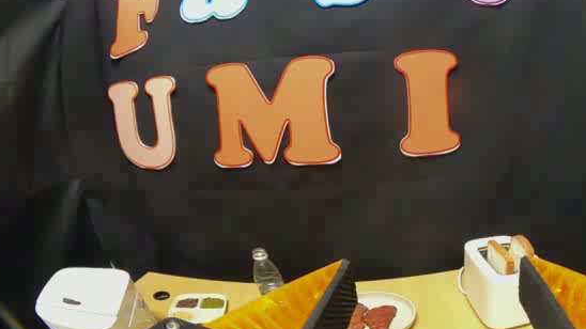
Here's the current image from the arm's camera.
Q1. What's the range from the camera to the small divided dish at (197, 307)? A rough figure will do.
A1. 34 in

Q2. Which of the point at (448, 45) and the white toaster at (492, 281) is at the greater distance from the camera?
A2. The point at (448, 45)

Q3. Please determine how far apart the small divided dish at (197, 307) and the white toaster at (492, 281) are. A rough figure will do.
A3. 30 in

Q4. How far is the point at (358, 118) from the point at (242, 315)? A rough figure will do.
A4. 32 in

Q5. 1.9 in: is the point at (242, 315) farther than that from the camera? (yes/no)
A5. Yes

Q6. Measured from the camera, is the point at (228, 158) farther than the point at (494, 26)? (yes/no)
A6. Yes

